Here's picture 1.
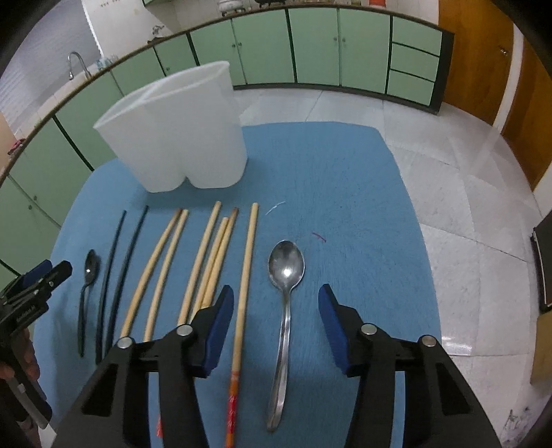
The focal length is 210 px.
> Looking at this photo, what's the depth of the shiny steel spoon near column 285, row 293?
Somewhere near 15.3 centimetres.
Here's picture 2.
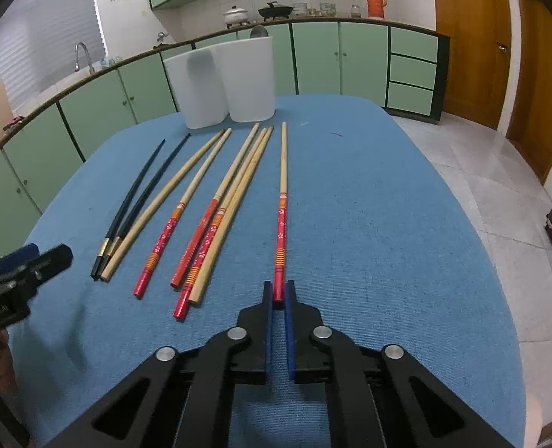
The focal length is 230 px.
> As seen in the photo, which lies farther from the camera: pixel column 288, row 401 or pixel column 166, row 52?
Pixel column 166, row 52 is farther.
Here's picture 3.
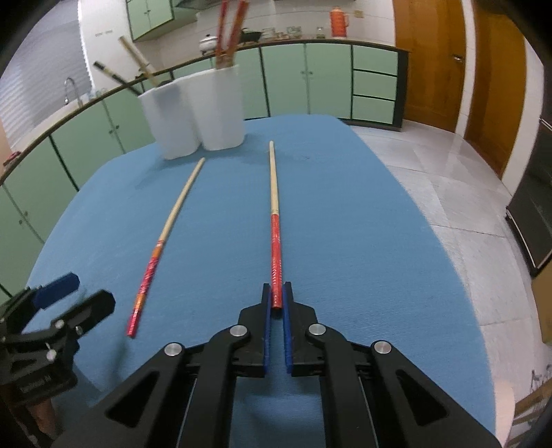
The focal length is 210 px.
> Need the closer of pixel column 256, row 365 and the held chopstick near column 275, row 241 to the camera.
Pixel column 256, row 365 is nearer the lens.
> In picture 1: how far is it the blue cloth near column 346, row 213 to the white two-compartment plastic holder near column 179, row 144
Looks like 16.8 centimetres.
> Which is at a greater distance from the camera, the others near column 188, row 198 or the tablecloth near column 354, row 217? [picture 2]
The others sits farther back.
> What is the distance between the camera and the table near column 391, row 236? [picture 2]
That's 14.4 centimetres.
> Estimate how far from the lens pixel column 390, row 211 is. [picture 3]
17.3 centimetres.
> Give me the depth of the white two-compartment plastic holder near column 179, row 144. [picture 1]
Close to 17.1 centimetres.
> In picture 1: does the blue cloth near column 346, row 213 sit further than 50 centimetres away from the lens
no
